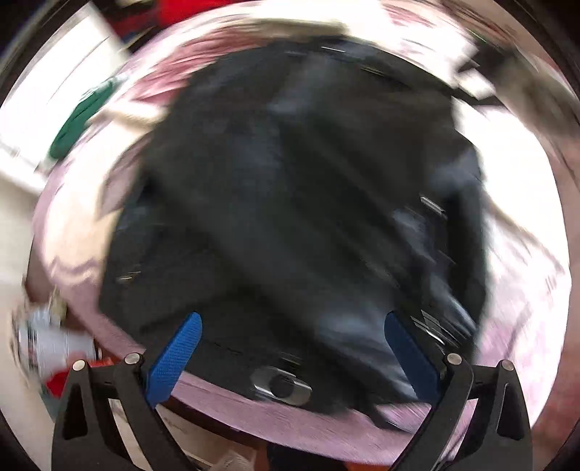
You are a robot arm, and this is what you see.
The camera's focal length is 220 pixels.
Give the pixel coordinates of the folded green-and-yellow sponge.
No folded green-and-yellow sponge in view, so I can't say.
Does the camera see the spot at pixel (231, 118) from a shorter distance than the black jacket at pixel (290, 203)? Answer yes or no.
No.
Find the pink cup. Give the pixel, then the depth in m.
I can't see the pink cup here.
